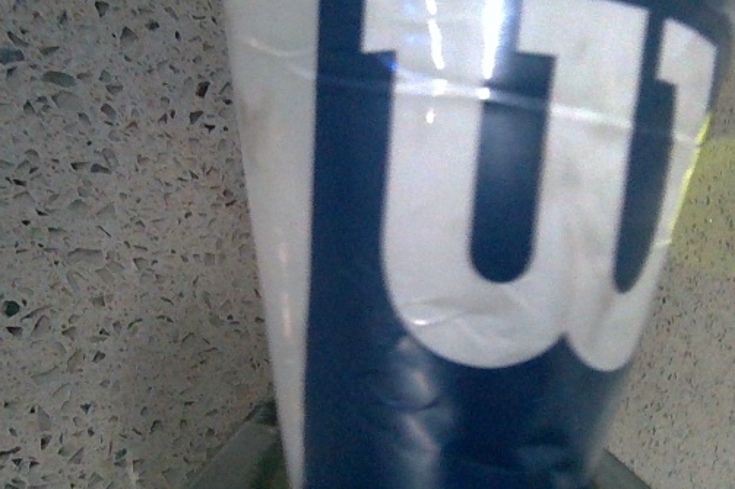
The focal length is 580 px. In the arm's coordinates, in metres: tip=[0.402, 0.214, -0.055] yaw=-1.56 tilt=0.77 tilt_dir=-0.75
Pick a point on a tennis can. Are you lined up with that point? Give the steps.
Tennis can: pixel (491, 272)
Where the gripper would land if it went straight down: (288, 363)
Offset right in the picture ≈ -0.019 m (measured parallel to the ground, though from here the point appears right of the landing spot)
Offset up in the picture ≈ 0.021 m
Picture right, in the arm's axes = (cos(yaw), sin(yaw)) = (cos(-1.56), sin(-1.56)) = (0.011, -1.000)
Picture up, in the arm's axes = (-sin(yaw), cos(yaw)) = (1.000, 0.011)
Move = offset right · picture right + offset up · picture up = -0.019 · (0.011, -1.000) + 0.021 · (1.000, 0.011) = (0.021, 0.019) m
New position = tip + move = (0.402, 0.214) + (0.021, 0.019) = (0.423, 0.233) m
Distance to move = √(0.021² + 0.019²) = 0.028 m
Lined up (within 0.02 m)? 0.028 ≥ 0.02, so no
